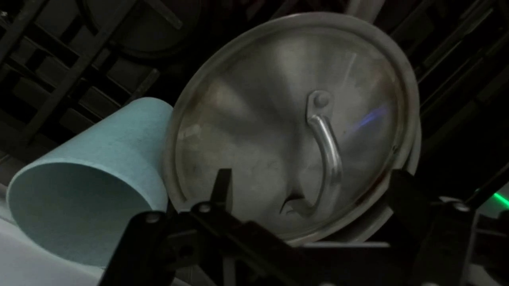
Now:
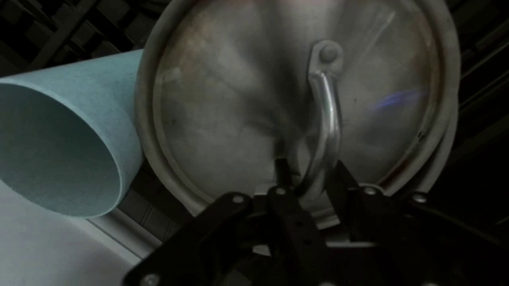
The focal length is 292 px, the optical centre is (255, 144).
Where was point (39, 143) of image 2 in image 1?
[68, 204]
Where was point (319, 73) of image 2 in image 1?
[315, 116]
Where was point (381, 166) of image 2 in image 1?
[367, 178]
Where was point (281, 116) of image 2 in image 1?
[287, 153]
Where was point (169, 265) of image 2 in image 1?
on the gripper
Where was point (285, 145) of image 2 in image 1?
[292, 175]
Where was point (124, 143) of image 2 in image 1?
[159, 196]
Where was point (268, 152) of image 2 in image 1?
[278, 183]
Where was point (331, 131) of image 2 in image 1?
[334, 165]
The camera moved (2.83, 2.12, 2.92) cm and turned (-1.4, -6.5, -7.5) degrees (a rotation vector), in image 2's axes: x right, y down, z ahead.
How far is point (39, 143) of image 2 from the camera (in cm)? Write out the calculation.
Same point in image 1: (68, 204)
Lens distortion: small
With the camera's turn undone = (68, 204) rotated by (1.4, 6.5, 7.5) degrees = (107, 172)
Parallax in x = 107 - 39 = 68 px
Pixels from centre = 107 - 255 = -148 px
Depth = (focal length · move right - pixels from centre · move ahead) / parallax = (292 · 2.83 - (-148) · 2.92) / 68 = (826.36 - (-432.16)) / 68 = 1258.52 / 68 = 18.5 cm
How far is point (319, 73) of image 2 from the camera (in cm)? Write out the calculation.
Same point in image 1: (315, 116)
Lens distortion: small
With the camera's turn undone = (315, 116) rotated by (1.4, 6.5, 7.5) degrees = (354, 118)
Parallax in y = 118 - 73 = 45 px
Pixels from centre = 118 - 144 = -26 px
Depth = (focal length · move down - pixels from centre · move ahead) / parallax = (292 · 2.12 - (-26) · 2.92) / 45 = (619.04 - (-75.92)) / 45 = 694.96 / 45 = 15.4 cm
